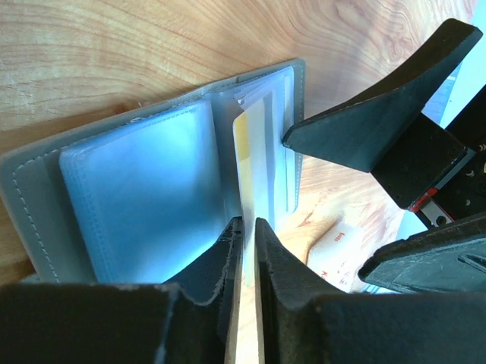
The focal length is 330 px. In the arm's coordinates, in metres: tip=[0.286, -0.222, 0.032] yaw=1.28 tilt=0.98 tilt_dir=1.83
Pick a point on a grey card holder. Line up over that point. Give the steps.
Grey card holder: pixel (26, 174)
Going straight down, the gripper lands at: (248, 223)
Error right in the picture: about -0.074 m
Error up in the picture: about 0.044 m
Picture right, in the arm's axes = (cos(yaw), sin(yaw)) = (cos(1.28), sin(1.28)) = (0.287, 0.958)
Picture up, in the arm's axes = (-sin(yaw), cos(yaw)) = (-0.958, 0.287)
Move = error right * picture right + error up * picture up = -0.074 * (0.287, 0.958) + 0.044 * (-0.958, 0.287) = (-0.063, -0.058) m
Goal = tip + move = (0.286, -0.222) + (-0.063, -0.058) = (0.223, -0.280) m
Length of the move = sqrt((-0.063)^2 + (-0.058)^2) = 0.086 m
Lined up to begin with (within 0.02 m)? 0.086 >= 0.02, so no
